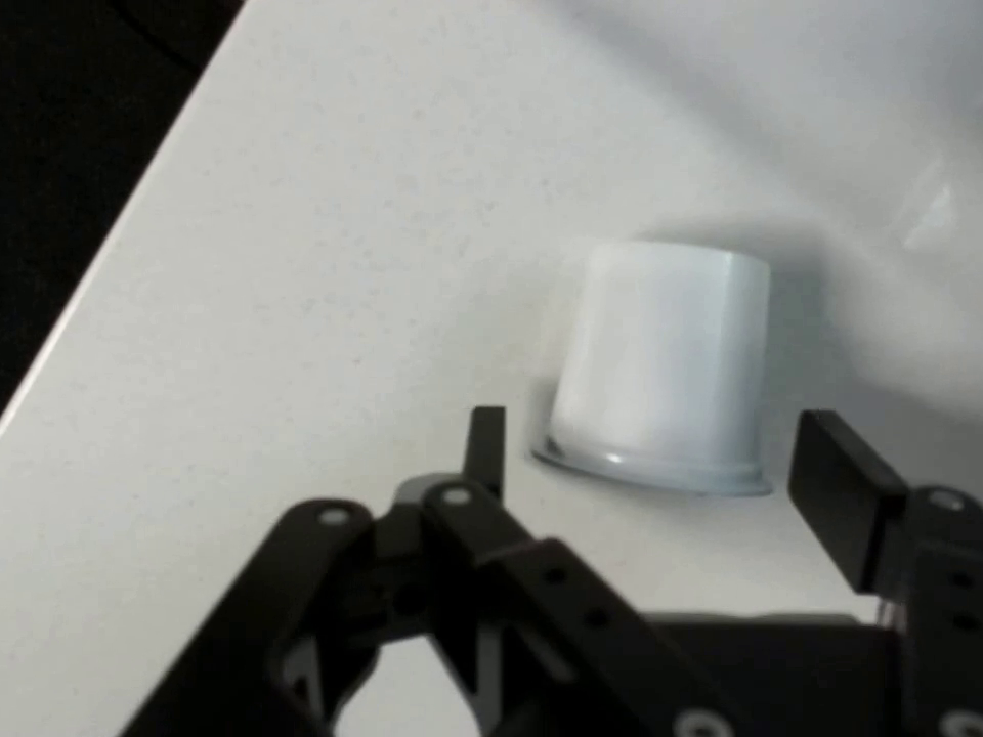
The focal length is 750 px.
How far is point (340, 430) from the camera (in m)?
0.180
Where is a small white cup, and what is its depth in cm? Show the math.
Pixel: (651, 426)
Opposite edges: (650, 484), (681, 245)
Span in pixels = √((681 - 650)² + (484 - 245)²) = 241 px
Actual span ≈ 5.1 cm
Distance = focal length · actual span / span in pixels = 750 · 5.1 / 241 = 15.9 cm
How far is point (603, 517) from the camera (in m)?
0.191
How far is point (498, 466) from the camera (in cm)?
13.6
